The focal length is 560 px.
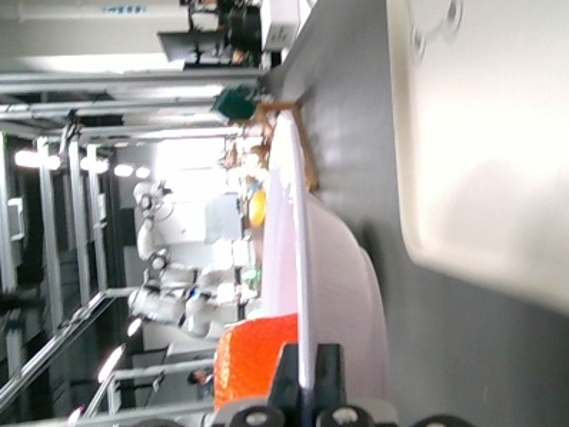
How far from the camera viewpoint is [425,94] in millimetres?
407

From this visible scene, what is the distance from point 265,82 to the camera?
1.504 metres

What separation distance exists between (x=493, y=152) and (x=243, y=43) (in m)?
1.136

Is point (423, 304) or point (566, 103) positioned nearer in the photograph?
point (566, 103)

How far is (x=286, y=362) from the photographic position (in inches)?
5.92

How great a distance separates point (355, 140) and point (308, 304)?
520 mm

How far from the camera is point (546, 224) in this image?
25.4 centimetres

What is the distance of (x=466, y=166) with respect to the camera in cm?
34.2

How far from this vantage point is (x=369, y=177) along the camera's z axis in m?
0.601

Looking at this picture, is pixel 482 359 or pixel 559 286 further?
pixel 482 359

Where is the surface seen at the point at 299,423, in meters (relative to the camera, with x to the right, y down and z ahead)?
(0.004, 0.050, 0.134)

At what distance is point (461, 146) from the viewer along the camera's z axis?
13.69 inches

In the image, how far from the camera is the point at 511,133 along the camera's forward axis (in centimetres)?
28.3

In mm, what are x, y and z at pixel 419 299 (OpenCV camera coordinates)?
(114, 72, 460)

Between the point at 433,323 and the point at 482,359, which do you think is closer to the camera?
the point at 482,359

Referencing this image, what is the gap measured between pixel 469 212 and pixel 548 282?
0.092 metres

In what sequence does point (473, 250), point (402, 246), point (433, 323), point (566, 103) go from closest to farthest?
point (566, 103) < point (473, 250) < point (433, 323) < point (402, 246)

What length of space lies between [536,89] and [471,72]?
0.077 metres

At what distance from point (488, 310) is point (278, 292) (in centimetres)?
13.4

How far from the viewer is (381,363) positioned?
0.170m

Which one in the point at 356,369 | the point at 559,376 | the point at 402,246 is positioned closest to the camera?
the point at 356,369

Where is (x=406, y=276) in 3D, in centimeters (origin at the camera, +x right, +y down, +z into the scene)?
(11.0, 5.6, 49.2)

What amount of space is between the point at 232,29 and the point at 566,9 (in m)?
1.185
